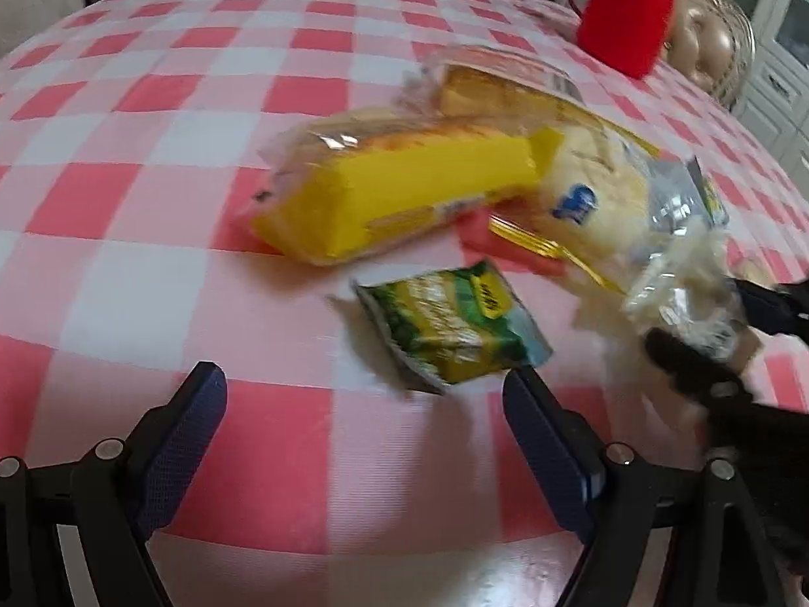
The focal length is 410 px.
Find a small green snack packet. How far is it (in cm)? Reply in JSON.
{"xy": [455, 331], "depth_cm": 12.9}
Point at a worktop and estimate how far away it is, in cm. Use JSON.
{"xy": [63, 173], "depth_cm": 18.2}
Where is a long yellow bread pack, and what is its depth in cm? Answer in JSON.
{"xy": [403, 193], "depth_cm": 12.5}
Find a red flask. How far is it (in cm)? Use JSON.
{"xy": [626, 3], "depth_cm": 38.6}
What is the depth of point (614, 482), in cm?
6.1
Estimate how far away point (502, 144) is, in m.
0.150
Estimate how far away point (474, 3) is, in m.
0.518
